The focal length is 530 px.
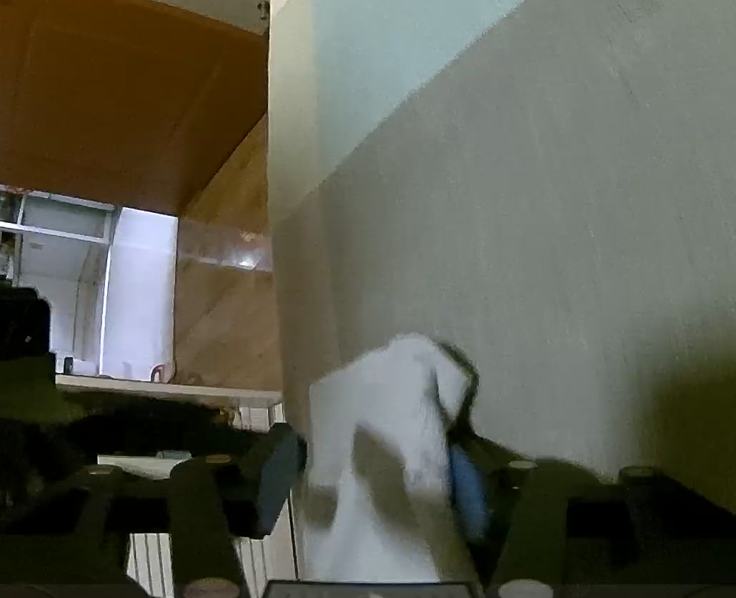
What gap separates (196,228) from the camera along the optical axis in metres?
2.259

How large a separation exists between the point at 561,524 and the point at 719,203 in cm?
7.0

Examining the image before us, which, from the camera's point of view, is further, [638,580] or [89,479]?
[89,479]

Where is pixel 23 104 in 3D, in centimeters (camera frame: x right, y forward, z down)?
(-124.0, 152.8, -71.1)

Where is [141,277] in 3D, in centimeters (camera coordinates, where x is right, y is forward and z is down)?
(-130.9, 287.7, -12.9)

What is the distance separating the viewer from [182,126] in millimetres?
1852

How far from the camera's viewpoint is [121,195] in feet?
7.286

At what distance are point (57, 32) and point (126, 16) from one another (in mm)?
238

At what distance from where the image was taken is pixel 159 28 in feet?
4.553

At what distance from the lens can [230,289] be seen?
1.837 meters

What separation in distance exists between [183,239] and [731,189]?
2.536 metres

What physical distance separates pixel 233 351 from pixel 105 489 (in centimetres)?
171.8

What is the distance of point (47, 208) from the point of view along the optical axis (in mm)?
3384

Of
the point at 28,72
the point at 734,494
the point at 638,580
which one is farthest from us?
the point at 28,72

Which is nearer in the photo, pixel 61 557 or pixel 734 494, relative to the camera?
pixel 61 557

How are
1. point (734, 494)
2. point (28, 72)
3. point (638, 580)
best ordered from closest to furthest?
point (638, 580), point (734, 494), point (28, 72)

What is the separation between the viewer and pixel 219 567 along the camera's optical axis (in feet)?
0.204

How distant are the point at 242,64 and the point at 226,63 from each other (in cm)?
5.6

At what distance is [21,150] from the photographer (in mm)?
1754

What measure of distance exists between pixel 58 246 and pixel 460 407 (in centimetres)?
408.4

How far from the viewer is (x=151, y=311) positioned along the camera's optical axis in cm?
277.5

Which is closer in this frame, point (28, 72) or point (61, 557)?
point (61, 557)

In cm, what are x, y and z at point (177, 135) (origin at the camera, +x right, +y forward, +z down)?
(-73.5, 189.2, -63.6)
